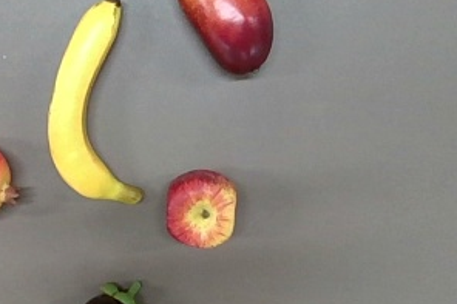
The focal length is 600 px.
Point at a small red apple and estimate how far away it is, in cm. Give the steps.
Position in the image: (203, 193)
Endpoints: (201, 170), (201, 247)
Apparent size = 247 - 170 = 77 px
Physical size: about 6.7 cm
Distance = focal length * physical size / apparent size = 600 * 6.7 / 77 = 52.2 cm
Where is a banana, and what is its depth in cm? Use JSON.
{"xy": [76, 158], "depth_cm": 53.9}
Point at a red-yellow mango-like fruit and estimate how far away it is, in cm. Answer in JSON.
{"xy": [223, 3], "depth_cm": 49.0}
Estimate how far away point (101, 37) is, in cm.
52.2
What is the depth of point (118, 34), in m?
0.552
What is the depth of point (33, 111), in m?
0.569
